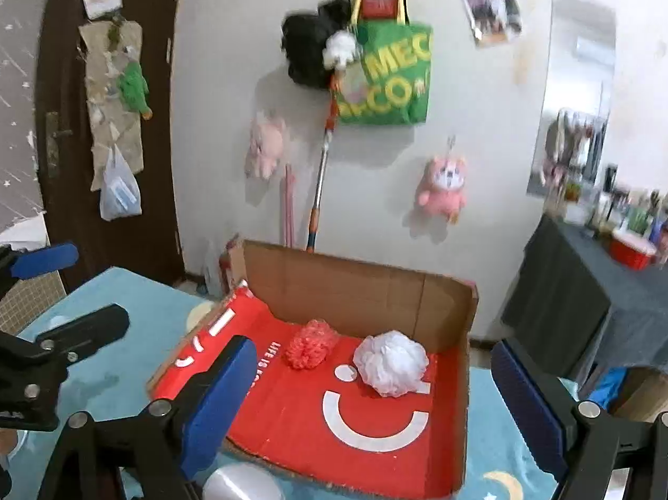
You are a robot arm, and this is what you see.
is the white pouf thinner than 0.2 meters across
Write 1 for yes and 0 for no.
1
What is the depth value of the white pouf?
Around 0.392 meters.
